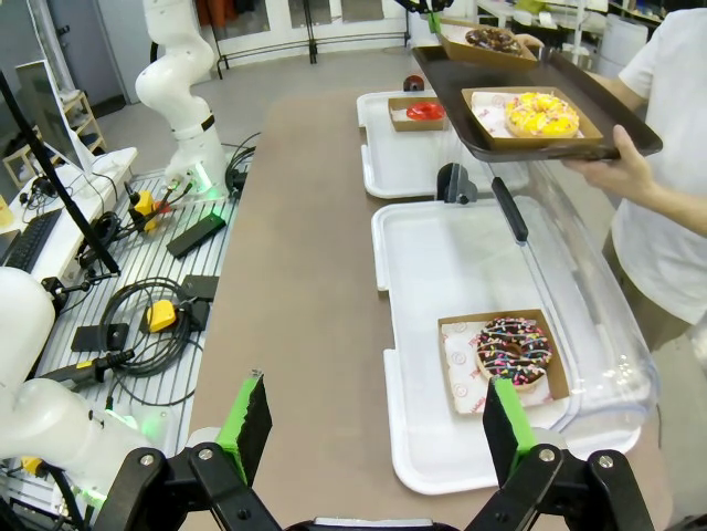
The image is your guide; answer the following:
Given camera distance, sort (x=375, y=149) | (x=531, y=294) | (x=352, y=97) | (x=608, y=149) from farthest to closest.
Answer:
(x=352, y=97) → (x=375, y=149) → (x=531, y=294) → (x=608, y=149)

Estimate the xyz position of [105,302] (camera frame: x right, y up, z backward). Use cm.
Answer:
(-59.3, -6.7, -80.8)

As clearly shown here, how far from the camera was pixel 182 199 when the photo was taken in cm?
101.0

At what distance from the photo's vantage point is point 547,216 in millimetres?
394

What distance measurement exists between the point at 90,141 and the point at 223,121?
51.69 inches

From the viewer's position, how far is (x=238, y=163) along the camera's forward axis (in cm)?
108.6

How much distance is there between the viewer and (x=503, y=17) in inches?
101.66

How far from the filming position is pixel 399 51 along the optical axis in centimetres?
385.0

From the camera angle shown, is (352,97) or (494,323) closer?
(494,323)

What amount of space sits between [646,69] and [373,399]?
0.684m

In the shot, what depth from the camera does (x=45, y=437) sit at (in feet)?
1.150

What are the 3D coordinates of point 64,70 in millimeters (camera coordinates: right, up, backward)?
(-3019, 2084, -2929)

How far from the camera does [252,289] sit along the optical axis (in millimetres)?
607

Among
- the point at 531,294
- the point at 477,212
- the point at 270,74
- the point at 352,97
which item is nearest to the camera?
the point at 531,294

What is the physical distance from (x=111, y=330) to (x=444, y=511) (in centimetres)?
73.0

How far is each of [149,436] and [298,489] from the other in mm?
355

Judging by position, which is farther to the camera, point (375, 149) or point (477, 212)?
point (375, 149)

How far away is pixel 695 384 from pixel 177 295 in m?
1.922

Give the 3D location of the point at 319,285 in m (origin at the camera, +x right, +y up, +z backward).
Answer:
(-0.059, -0.018, -0.600)

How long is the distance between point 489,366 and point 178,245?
2.532 feet

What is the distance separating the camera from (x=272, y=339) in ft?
1.781

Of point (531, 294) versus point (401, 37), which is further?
point (401, 37)

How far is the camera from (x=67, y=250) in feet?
2.866
